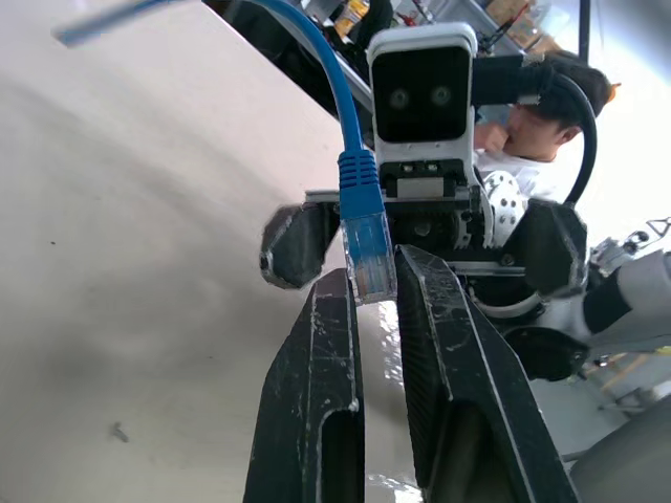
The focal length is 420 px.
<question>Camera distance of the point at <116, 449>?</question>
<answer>13.8 centimetres.</answer>
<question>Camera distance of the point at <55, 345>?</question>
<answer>14.6 centimetres.</answer>
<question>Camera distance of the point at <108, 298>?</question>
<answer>17.2 centimetres.</answer>
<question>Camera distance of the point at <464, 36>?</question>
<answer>15.4 centimetres.</answer>
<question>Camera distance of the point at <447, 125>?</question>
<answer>17.5 centimetres.</answer>
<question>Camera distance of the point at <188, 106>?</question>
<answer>32.0 centimetres.</answer>
